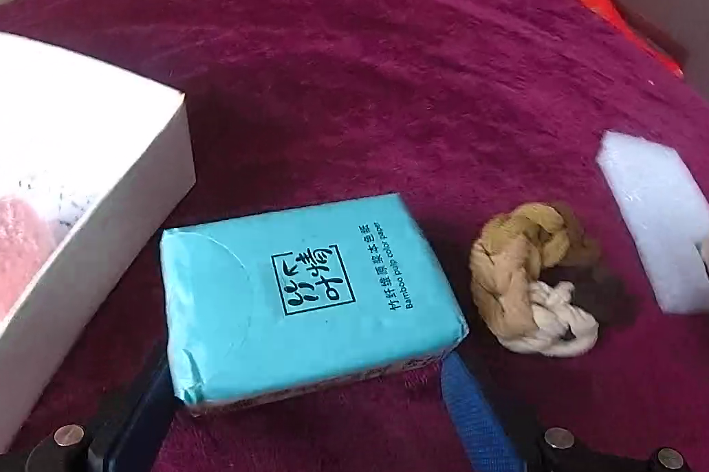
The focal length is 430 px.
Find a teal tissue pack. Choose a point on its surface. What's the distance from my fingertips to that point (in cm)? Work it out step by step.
Where the fingertips would meet: pixel (311, 360), depth ≈ 13.1 cm
Teal tissue pack: pixel (296, 299), depth ≈ 10.2 cm
Ahead = object depth - fingertip depth = 10.2 - 13.1 = -2.9 cm
Right of the fingertips ≈ -0.4 cm
Down from the fingertips ≈ -2.3 cm
Total distance = √(ahead² + right² + down²) = √((-2.9)² + (-0.4)² + (-2.3)²) = 3.7 cm
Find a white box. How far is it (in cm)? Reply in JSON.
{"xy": [97, 139], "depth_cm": 15.3}
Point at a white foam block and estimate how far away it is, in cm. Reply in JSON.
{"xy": [662, 204], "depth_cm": 13.8}
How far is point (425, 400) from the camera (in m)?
0.115
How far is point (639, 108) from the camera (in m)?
0.208
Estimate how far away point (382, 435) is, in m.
0.109
